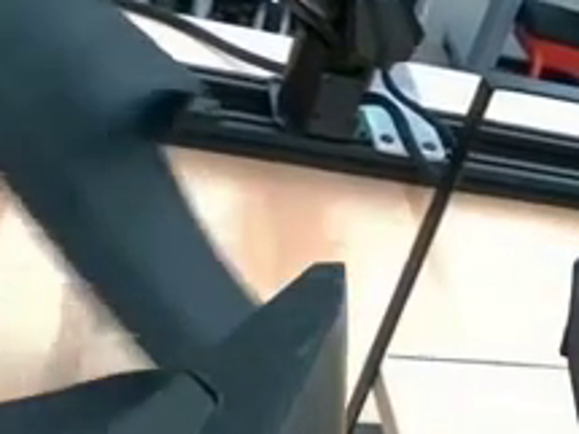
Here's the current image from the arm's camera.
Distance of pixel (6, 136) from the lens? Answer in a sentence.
I'd say 28.7 cm.
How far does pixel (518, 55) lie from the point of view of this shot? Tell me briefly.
255.7 cm, roughly.
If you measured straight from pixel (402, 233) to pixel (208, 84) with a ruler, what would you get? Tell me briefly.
Straight line: 16.0 cm.
